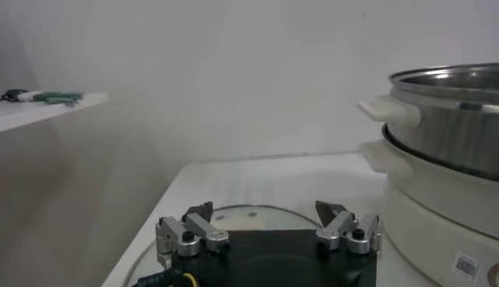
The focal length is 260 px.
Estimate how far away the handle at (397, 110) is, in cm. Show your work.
Actual size ~ 7.1 cm
Endpoints: (357, 104), (420, 114)
Size in the image = sqrt((420 - 357)**2 + (114 - 104)**2) = 64 px
Distance = focal length * actual size / size in the image = 260 * 7.1 / 64 = 28.8 cm
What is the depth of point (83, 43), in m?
0.589
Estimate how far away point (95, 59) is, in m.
0.602
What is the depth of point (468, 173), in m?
0.217
